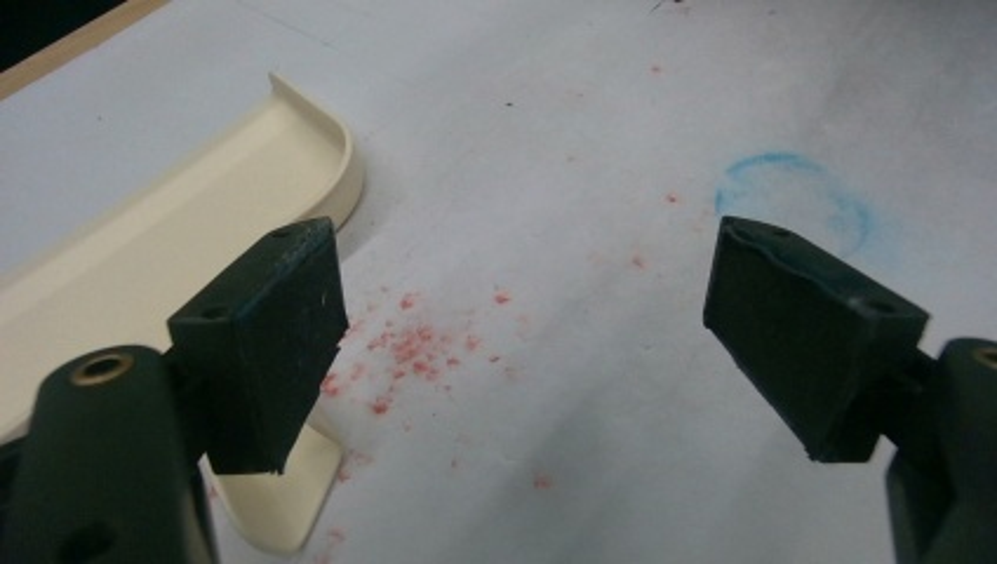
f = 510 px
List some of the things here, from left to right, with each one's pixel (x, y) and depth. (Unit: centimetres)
cream plastic dustpan: [118, 280]; 20.2 cm
red crumb: [330, 386]; 16.1 cm

